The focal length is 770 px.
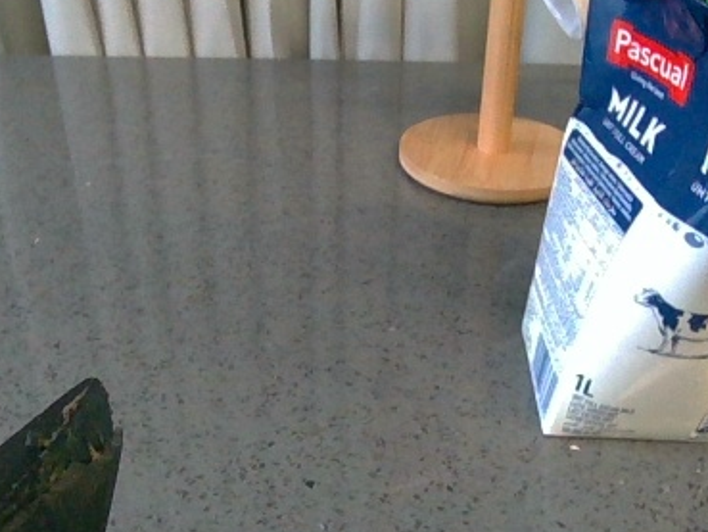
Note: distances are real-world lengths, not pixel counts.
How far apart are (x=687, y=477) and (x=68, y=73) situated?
588 mm

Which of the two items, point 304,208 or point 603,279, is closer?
point 603,279

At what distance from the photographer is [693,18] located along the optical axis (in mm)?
220

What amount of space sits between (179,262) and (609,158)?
0.771 feet

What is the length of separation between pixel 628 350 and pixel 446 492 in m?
0.084

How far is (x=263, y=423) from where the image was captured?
314mm

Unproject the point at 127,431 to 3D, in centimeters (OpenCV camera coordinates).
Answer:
(-9.0, 6.6, 30.8)

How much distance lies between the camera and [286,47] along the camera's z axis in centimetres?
71.7

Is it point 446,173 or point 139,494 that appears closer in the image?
point 139,494

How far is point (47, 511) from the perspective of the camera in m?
0.081

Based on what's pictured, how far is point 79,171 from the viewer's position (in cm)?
50.7

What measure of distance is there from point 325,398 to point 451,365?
6.1 centimetres

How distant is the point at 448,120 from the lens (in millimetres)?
558

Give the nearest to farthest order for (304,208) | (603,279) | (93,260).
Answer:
1. (603,279)
2. (93,260)
3. (304,208)

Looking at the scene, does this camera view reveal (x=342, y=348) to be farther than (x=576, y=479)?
Yes

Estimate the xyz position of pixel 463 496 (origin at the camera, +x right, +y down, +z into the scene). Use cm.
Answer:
(4.0, 8.4, 28.4)

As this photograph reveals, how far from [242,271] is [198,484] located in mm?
145

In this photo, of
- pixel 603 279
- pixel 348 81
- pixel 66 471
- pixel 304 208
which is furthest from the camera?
pixel 348 81

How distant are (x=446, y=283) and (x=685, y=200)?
181 millimetres

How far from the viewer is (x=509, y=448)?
305 millimetres

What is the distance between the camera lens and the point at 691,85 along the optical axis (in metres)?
0.228

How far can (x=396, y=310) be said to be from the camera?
1.256 feet

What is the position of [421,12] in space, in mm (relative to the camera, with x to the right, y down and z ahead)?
(62, -234, 695)
